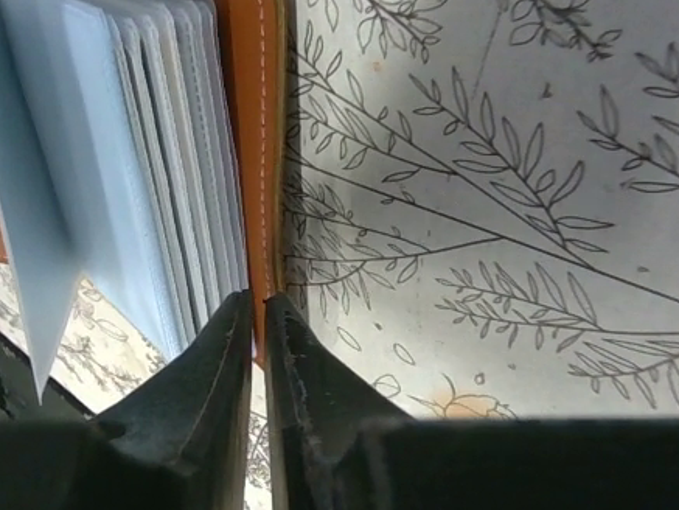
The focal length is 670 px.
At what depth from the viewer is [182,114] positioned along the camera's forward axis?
13.1cm

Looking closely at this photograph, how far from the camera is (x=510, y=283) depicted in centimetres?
12.7

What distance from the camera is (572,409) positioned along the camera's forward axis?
13.5cm

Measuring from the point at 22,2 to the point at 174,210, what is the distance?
0.187 ft

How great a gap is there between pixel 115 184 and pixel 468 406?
0.299 ft

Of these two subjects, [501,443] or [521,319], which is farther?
[521,319]

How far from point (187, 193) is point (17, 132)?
52 mm

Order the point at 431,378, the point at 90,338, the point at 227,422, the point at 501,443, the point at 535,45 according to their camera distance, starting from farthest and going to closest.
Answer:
the point at 90,338, the point at 431,378, the point at 535,45, the point at 227,422, the point at 501,443

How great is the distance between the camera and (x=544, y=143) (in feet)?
0.355

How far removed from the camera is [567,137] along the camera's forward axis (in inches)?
4.15

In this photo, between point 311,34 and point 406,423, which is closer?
point 406,423

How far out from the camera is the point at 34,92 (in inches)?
5.98

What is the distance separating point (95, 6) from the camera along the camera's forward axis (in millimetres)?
121

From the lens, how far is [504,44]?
0.103m

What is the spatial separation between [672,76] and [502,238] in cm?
4.0

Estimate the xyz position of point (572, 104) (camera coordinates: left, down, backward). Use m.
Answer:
(-0.034, -0.022, -0.102)

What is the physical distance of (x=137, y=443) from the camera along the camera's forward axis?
0.223 ft

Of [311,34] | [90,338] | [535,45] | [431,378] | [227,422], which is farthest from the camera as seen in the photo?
[90,338]

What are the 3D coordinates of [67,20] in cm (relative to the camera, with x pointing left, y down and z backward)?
(5.4, -4.7, -12.7)

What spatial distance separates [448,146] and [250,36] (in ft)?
0.142

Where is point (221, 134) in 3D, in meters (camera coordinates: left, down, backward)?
(0.025, -0.025, -0.139)

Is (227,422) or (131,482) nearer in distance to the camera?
(131,482)
